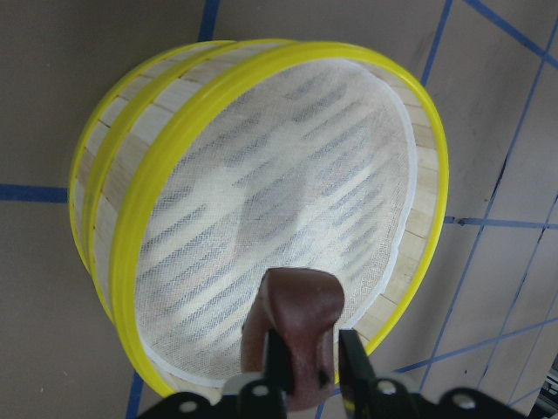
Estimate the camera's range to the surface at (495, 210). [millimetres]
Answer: 600 millimeters
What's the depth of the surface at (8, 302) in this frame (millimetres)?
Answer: 254 millimeters
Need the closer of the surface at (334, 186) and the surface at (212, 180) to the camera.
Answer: The surface at (212, 180)
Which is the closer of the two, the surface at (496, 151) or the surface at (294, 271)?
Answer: The surface at (294, 271)
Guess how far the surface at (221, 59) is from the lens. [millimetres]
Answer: 188 millimeters
